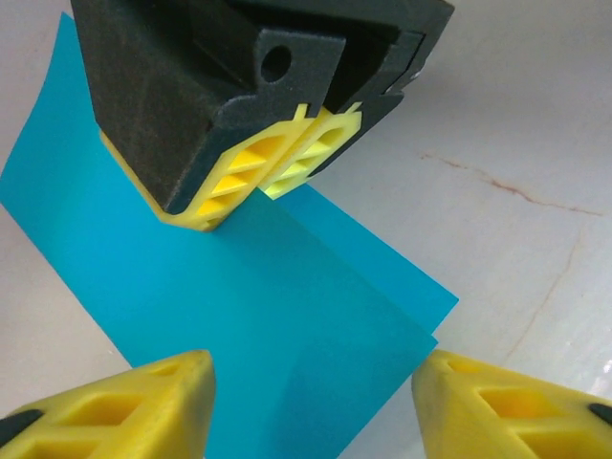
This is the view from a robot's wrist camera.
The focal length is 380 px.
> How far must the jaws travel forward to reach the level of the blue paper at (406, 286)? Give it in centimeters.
3.3cm from the fingertips.
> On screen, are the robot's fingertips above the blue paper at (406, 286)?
No.
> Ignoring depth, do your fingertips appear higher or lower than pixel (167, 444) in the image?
The fingertips are higher in the image.
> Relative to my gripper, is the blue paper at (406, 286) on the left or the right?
From what I can see, right.
